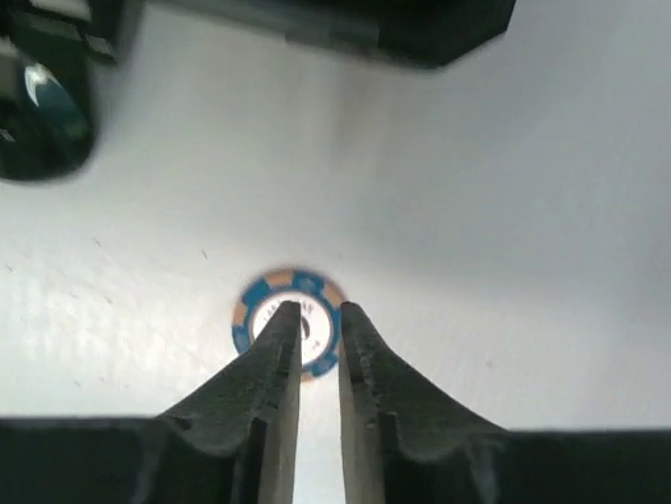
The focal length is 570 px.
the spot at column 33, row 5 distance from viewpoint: 5.0 inches
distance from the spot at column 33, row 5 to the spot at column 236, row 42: 2.3 inches
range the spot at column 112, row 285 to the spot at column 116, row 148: 1.8 inches
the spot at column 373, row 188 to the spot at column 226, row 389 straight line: 4.3 inches
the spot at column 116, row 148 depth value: 6.9 inches
